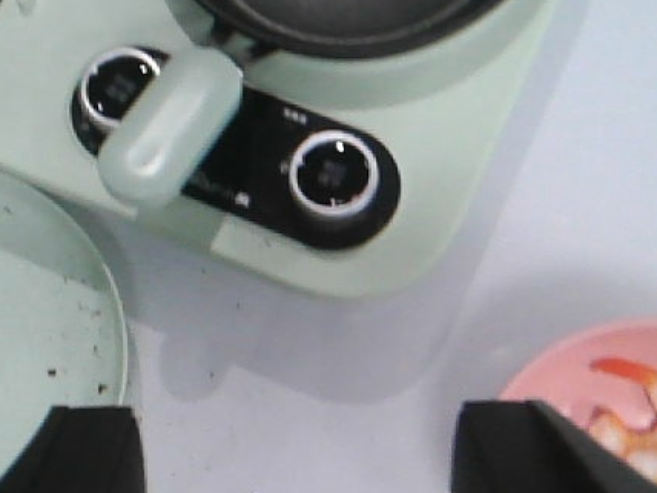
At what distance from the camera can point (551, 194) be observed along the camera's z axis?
1.168ft

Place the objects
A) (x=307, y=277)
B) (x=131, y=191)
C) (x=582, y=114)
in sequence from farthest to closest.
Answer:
(x=582, y=114) → (x=307, y=277) → (x=131, y=191)

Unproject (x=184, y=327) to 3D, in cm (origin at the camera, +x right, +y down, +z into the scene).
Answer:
(-6.6, 3.7, 34.3)

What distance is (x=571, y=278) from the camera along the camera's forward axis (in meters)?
0.348

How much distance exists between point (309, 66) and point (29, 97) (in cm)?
11.4

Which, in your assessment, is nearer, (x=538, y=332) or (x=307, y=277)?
(x=307, y=277)

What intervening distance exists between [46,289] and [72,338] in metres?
0.026

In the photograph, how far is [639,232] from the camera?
35.3 centimetres

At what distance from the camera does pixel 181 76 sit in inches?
10.41

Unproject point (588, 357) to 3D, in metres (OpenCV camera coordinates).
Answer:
(0.103, 0.044, 0.309)

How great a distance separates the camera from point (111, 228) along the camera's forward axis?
35.1cm

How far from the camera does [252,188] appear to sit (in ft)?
0.961

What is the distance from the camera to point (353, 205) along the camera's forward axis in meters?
0.274

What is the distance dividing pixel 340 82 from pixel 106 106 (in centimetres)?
9.1

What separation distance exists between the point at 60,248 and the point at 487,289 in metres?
0.197

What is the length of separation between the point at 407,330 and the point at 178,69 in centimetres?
15.5

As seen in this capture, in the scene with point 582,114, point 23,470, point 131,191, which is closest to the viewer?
point 23,470

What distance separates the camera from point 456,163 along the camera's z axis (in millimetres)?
297

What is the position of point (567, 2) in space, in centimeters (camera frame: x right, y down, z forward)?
(11.4, -11.7, 37.4)

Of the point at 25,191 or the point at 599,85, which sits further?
the point at 599,85

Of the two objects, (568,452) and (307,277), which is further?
(307,277)

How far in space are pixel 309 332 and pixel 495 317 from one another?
0.084 m

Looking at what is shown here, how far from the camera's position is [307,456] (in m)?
0.333
